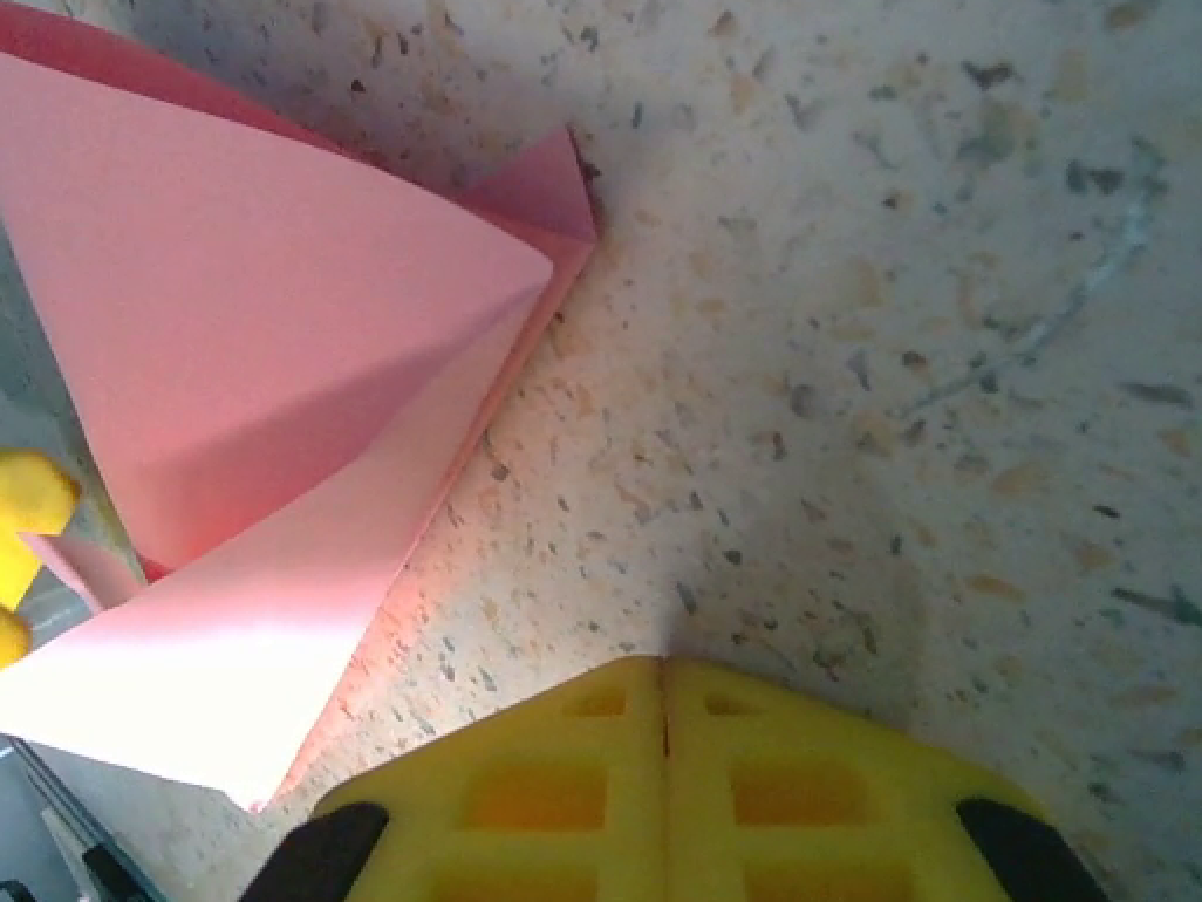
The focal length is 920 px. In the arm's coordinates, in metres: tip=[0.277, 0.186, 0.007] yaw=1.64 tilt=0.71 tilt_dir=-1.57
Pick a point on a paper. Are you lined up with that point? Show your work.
Paper: at (289, 331)
Where the gripper would land, going straight down: (673, 699)
Gap right in the image ≈ -0.038 m
Gap up in the image ≈ 0.036 m
Image right, in the arm's axes = (cos(yaw), sin(yaw)) = (cos(1.64), sin(1.64)) = (-0.069, 0.998)
Image up, in the arm's axes = (-sin(yaw), cos(yaw)) = (-0.998, -0.069)
Move = gap right * image right + gap up * image up = -0.038 * (-0.069, 0.998) + 0.036 * (-0.998, -0.069) = (-0.033, -0.040) m
Target = tip + move = (0.277, 0.186) + (-0.033, -0.040) = (0.244, 0.146) m
Length of the move = sqrt((-0.033)^2 + (-0.040)^2) = 0.052 m
Lined up (within 0.02 m)? 0.052 >= 0.02, so no
